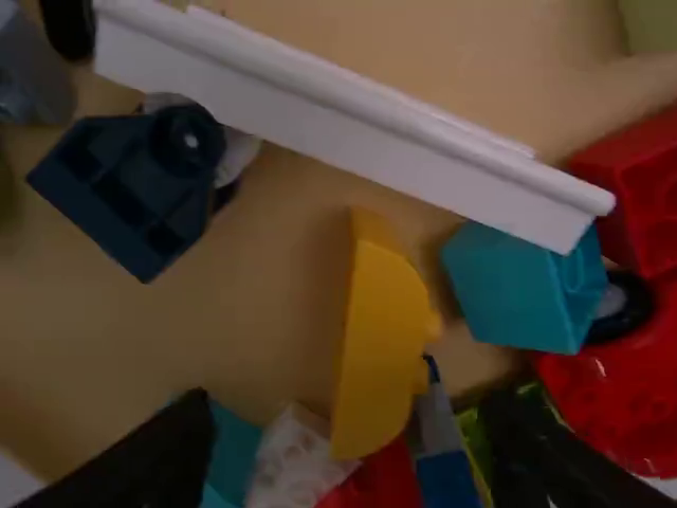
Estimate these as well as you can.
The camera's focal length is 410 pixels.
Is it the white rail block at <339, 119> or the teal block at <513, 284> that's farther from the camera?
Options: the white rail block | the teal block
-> the teal block
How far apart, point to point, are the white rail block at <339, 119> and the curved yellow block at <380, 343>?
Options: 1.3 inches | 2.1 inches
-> 2.1 inches
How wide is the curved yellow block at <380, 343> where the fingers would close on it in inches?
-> 0.9 inches
